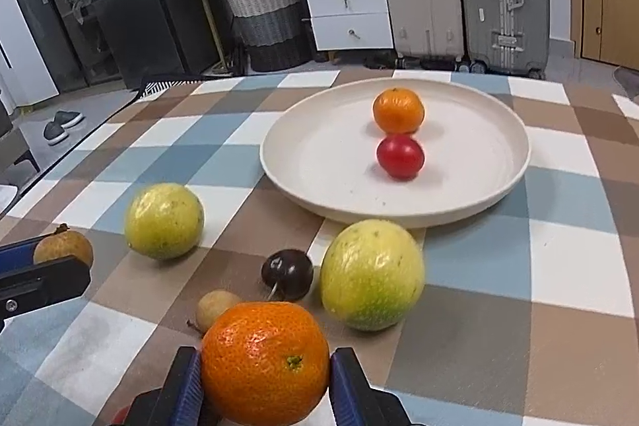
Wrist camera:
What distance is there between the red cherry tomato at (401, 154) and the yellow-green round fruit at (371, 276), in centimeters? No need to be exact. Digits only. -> 12
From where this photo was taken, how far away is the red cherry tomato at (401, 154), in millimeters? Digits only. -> 247
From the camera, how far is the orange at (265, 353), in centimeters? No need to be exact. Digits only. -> 11
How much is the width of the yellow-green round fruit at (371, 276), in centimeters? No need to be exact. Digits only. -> 5
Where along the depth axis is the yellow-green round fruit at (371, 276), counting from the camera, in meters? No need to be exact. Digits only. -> 0.16
